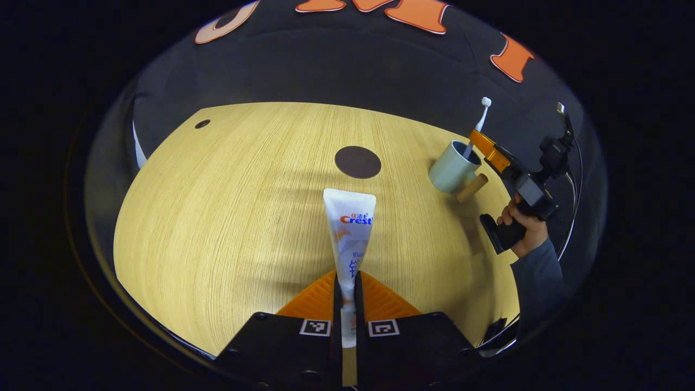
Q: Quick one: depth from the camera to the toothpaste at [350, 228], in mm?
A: ~134 mm
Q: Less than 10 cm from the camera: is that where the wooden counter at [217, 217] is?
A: nope
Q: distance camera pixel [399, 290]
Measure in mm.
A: ~235 mm
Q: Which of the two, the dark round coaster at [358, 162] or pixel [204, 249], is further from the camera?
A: the dark round coaster at [358, 162]
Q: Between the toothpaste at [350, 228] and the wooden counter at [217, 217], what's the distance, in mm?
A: ~276 mm
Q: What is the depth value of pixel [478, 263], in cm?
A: ~27.8 cm
